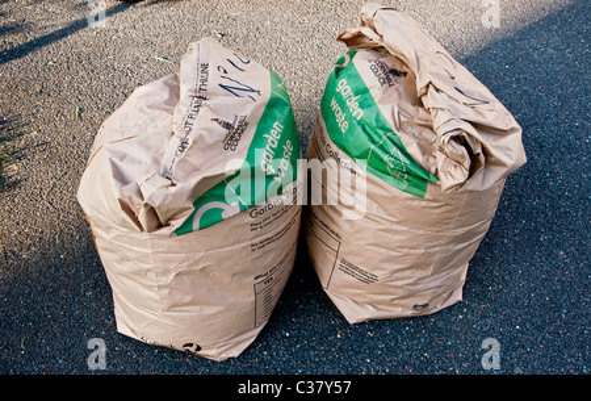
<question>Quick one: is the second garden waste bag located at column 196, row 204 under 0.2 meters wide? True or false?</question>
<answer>False</answer>
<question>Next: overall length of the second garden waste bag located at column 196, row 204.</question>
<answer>0.62 meters</answer>
